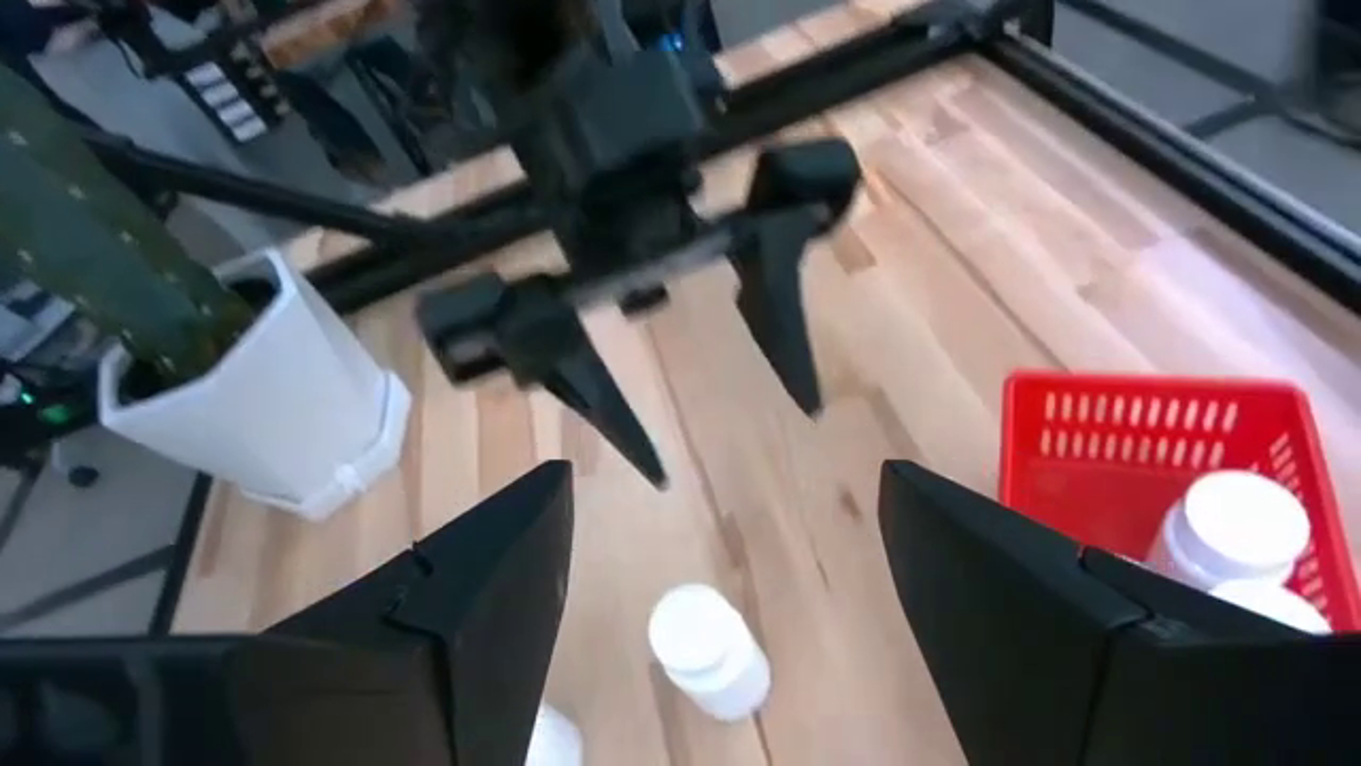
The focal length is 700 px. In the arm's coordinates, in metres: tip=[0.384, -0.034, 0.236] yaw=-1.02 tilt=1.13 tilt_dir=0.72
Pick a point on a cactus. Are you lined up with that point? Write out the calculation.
Cactus: at (88, 243)
Where the gripper would land, going straight down: below the picture
Offset right in the picture ~ -0.333 m
Offset up in the picture ~ 0.227 m
Picture right, in the arm's axes = (cos(yaw), sin(yaw)) = (cos(-1.02), sin(-1.02)) = (0.523, -0.852)
Picture up, in the arm's axes = (-sin(yaw), cos(yaw)) = (0.852, 0.523)
Move = offset right * picture right + offset up * picture up = -0.333 * (0.523, -0.852) + 0.227 * (0.852, 0.523) = (0.019, 0.402) m
New position = tip + move = (0.384, -0.034) + (0.019, 0.402) = (0.403, 0.368) m
Length of the move = sqrt(0.019**2 + 0.402**2) = 0.402 m
Lined up (within 0.02 m)? 0.402 >= 0.02, so no
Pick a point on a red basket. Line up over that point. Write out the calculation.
Red basket: at (1113, 437)
Where the gripper would land, going straight down: below the picture
Offset right in the picture ~ 0.129 m
Offset up in the picture ~ 0.141 m
Picture right, in the arm's axes = (cos(yaw), sin(yaw)) = (cos(-1.02), sin(-1.02)) = (0.523, -0.852)
Picture up, in the arm's axes = (-sin(yaw), cos(yaw)) = (0.852, 0.523)
Move = offset right * picture right + offset up * picture up = 0.129 * (0.523, -0.852) + 0.141 * (0.852, 0.523) = (0.188, -0.036) m
New position = tip + move = (0.384, -0.034) + (0.188, -0.036) = (0.572, -0.070) m
Length of the move = sqrt(0.188**2 + (-0.036)**2) = 0.191 m
Lined up before the move (within 0.02 m)? 0.191 >= 0.02, so no
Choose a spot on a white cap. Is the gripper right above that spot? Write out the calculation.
White cap: at (1245, 520)
Where the gripper would land, going straight down: below the picture
Offset right in the picture ~ 0.139 m
Offset up in the picture ~ 0.067 m
Picture right, in the arm's axes = (cos(yaw), sin(yaw)) = (cos(-1.02), sin(-1.02)) = (0.523, -0.852)
Picture up, in the arm's axes = (-sin(yaw), cos(yaw)) = (0.852, 0.523)
Move = offset right * picture right + offset up * picture up = 0.139 * (0.523, -0.852) + 0.067 * (0.852, 0.523) = (0.130, -0.083) m
New position = tip + move = (0.384, -0.034) + (0.130, -0.083) = (0.514, -0.117) m
Length of the move = sqrt(0.130**2 + (-0.083)**2) = 0.154 m
Lined up (within 0.02 m)? 0.154 >= 0.02, so no
